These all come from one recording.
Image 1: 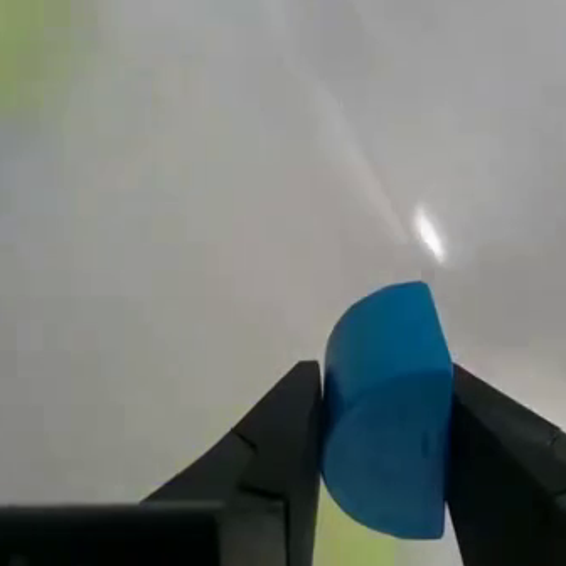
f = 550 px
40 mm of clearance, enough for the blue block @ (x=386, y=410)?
yes
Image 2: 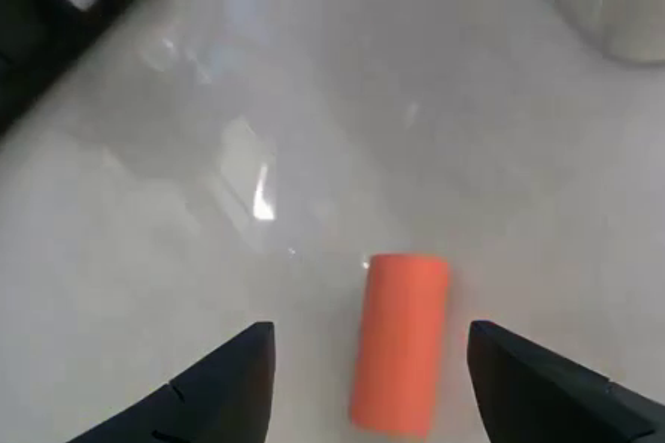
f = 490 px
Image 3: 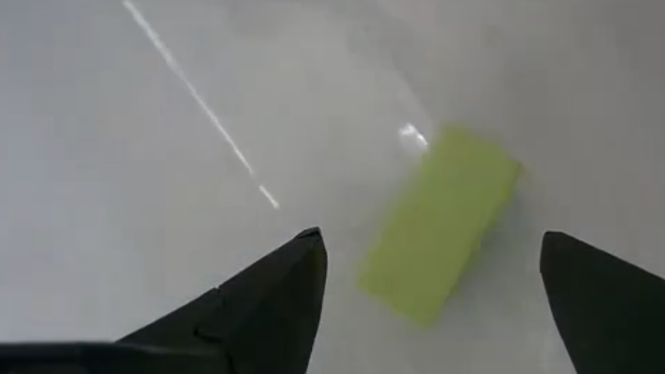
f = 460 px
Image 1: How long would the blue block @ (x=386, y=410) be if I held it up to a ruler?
approximately 46 mm
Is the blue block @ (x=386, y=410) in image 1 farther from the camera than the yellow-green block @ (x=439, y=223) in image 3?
no
